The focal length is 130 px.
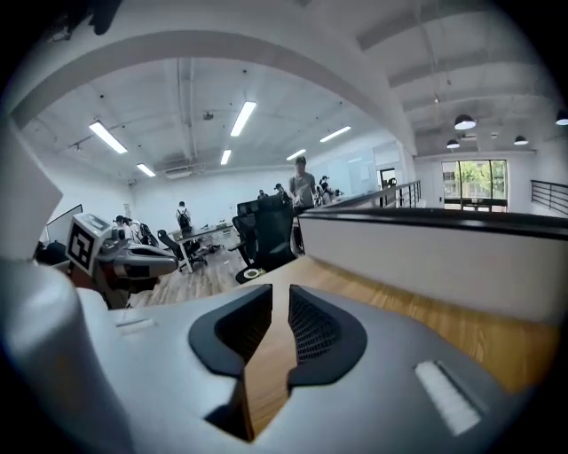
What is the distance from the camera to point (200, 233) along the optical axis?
8.348 feet

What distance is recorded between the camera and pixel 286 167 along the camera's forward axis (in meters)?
6.435

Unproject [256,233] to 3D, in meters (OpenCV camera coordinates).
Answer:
(-0.360, 0.109, 1.702)

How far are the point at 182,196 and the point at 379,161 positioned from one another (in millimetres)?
7747

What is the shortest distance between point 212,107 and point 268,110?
148.7 cm

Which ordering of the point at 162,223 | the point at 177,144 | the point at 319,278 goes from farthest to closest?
the point at 162,223, the point at 177,144, the point at 319,278

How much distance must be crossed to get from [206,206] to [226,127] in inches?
127.08

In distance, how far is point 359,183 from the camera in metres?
4.648

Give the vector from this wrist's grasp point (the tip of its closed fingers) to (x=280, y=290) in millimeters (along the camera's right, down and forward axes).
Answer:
(-6, 230, 441)

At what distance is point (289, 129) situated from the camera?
4290 millimetres

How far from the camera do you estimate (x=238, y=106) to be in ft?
8.615

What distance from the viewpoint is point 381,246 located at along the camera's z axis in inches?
16.73

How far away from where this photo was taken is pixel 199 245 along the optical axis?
297.8cm

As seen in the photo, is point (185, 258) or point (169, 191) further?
point (169, 191)

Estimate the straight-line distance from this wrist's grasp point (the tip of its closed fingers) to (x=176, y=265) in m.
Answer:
0.204

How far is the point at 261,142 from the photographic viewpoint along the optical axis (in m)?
4.865

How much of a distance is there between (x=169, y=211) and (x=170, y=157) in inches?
85.07

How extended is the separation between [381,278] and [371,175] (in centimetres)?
516.3

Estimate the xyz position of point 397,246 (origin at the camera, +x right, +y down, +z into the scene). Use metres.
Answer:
(0.383, 0.074, 0.373)

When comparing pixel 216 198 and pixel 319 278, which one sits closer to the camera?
pixel 319 278

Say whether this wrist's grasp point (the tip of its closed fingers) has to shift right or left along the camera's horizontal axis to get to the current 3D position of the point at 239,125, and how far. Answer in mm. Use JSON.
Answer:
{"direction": "left", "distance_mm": 951}

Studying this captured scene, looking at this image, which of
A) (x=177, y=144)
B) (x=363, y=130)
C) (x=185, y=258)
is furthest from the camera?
(x=363, y=130)

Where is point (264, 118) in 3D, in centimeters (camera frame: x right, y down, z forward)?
(-59.7, -320.4, 337.7)

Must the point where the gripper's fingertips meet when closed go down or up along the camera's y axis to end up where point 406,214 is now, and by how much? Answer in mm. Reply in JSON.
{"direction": "up", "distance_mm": 91}

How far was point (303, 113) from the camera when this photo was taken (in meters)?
3.482

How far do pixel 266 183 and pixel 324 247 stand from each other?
5898 mm

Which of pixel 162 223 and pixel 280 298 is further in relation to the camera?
pixel 162 223
